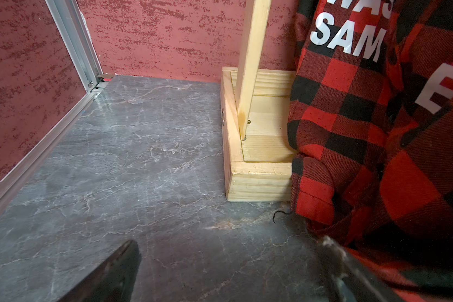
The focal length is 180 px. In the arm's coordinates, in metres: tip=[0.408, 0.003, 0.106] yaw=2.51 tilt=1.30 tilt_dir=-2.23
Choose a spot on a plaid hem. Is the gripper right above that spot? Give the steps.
Plaid hem: pixel (394, 151)
Going straight down, the gripper lands at: (217, 292)
Offset right in the image ≈ 0.138 m
Offset up in the image ≈ 0.072 m
Image right, in the arm's axes = (cos(yaw), sin(yaw)) = (cos(2.51), sin(2.51)) = (-0.807, 0.590)
Image up, in the arm's axes = (-sin(yaw), cos(yaw)) = (-0.590, -0.807)
Move = offset right × image right + offset up × image up = 0.138 × (-0.807, 0.590) + 0.072 × (-0.590, -0.807) = (-0.154, 0.023) m
Target = tip + move = (0.408, 0.003) + (-0.154, 0.023) = (0.254, 0.026) m
Distance to move = √((-0.154)² + 0.023²) = 0.156 m
Lined up (within 0.02 m)? 0.156 ≥ 0.02, so no
